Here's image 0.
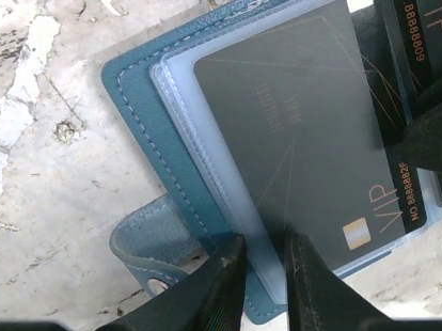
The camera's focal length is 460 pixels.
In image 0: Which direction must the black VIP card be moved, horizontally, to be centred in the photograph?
left
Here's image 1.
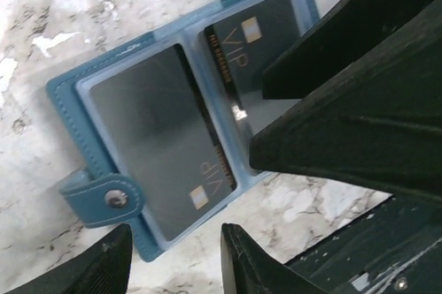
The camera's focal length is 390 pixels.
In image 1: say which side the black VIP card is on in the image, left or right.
left
